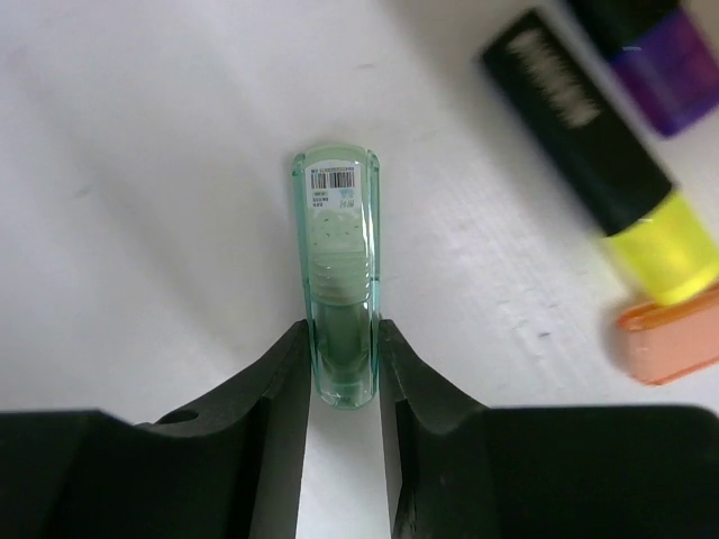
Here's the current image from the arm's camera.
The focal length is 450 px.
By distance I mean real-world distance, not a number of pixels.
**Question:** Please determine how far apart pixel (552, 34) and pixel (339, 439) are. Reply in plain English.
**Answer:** Around 0.149 m, point to point.

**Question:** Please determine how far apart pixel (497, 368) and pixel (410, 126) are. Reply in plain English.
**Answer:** Around 0.089 m, point to point.

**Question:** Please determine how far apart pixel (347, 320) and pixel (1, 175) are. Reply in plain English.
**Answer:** Around 0.119 m, point to point.

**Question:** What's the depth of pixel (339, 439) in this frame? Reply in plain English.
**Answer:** Around 0.158 m.

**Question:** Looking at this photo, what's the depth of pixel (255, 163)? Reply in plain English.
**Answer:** That's 0.143 m.

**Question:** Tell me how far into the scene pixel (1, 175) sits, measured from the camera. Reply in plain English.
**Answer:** Roughly 0.140 m.

